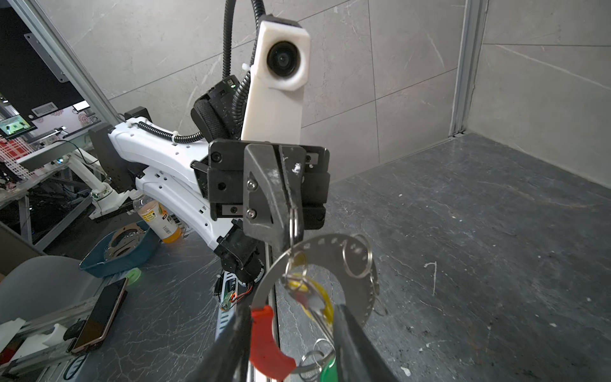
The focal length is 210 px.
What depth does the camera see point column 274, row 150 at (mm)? About 157 millimetres.
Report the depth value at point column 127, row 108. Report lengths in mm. About 591 millimetres.
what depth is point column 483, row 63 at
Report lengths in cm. About 62.7 centimetres.
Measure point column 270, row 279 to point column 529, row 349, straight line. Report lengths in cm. About 42.6 centimetres.
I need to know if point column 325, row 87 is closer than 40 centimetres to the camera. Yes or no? No.
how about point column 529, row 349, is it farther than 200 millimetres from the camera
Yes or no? Yes.
